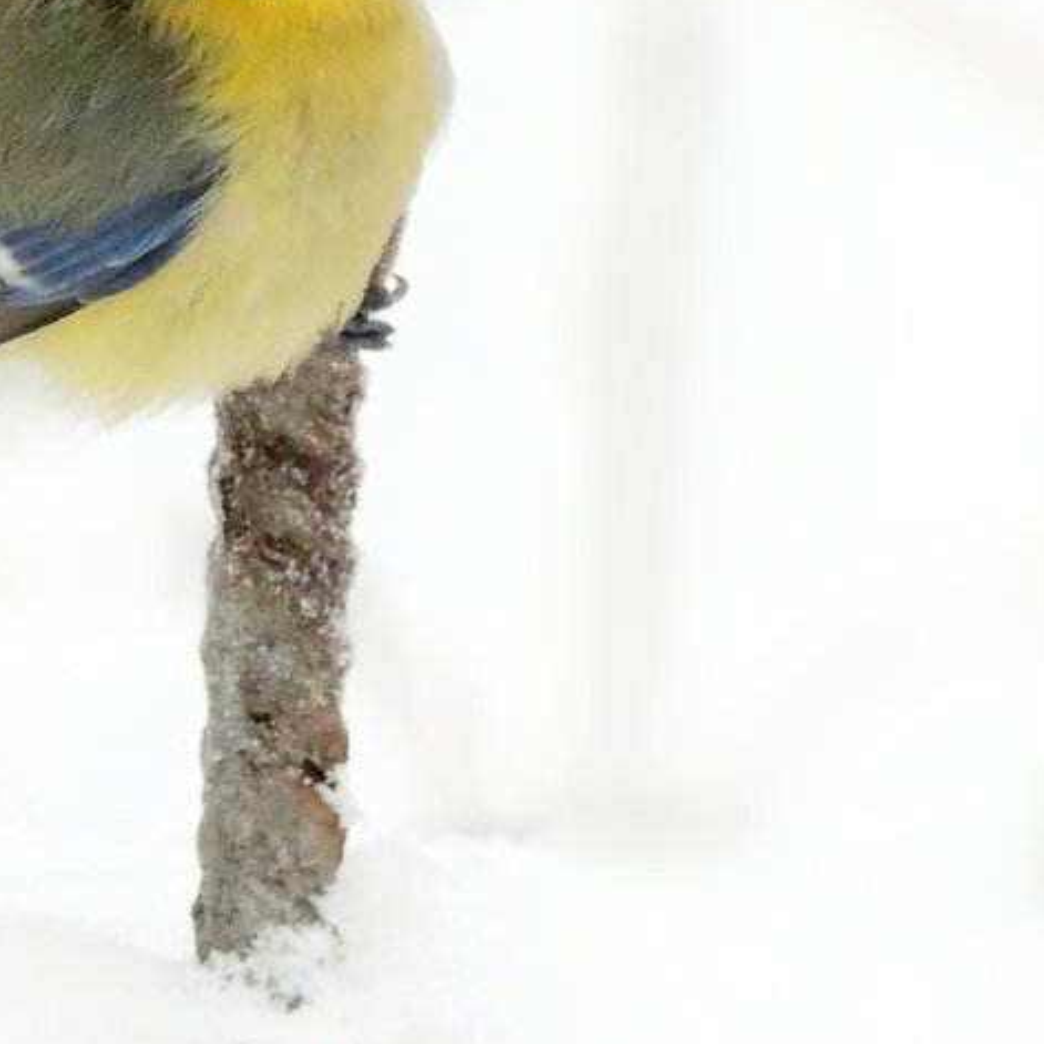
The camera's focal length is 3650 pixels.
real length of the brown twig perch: 56 mm
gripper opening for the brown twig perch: 11 mm
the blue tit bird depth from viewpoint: 300 mm
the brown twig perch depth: 280 mm
